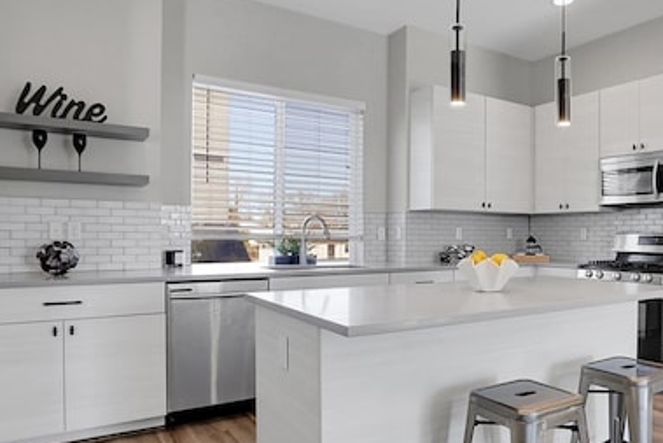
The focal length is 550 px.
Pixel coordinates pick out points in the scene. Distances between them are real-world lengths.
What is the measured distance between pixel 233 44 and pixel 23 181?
5.83ft

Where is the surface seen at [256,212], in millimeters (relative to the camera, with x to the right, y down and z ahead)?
(-580, -63, 4602)

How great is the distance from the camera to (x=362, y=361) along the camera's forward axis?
71.4 inches

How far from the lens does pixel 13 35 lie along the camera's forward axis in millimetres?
3603

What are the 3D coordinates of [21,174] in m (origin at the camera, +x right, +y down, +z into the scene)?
(-1.75, -0.26, 3.49)

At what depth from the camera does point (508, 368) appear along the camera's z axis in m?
2.15

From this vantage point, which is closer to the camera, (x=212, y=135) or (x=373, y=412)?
(x=373, y=412)

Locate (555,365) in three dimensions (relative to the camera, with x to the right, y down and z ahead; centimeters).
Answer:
(101, 64, 230)

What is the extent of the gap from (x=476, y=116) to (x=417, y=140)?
2.02ft

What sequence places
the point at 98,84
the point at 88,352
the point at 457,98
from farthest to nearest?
the point at 98,84, the point at 88,352, the point at 457,98

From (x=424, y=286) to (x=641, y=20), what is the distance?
3.56m

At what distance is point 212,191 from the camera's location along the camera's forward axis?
4438 millimetres

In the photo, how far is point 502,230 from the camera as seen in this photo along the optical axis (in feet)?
18.1

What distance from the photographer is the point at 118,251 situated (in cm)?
383

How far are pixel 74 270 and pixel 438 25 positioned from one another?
3.45 meters

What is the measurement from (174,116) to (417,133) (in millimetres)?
1961

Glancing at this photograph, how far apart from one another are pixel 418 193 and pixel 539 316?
8.46 feet

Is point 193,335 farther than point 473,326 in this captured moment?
Yes

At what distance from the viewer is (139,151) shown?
153 inches

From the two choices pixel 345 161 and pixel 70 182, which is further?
pixel 345 161

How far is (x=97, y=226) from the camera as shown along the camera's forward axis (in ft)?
12.4

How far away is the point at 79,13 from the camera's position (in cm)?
375

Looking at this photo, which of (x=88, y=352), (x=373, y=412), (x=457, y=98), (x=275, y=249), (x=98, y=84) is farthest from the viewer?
(x=275, y=249)
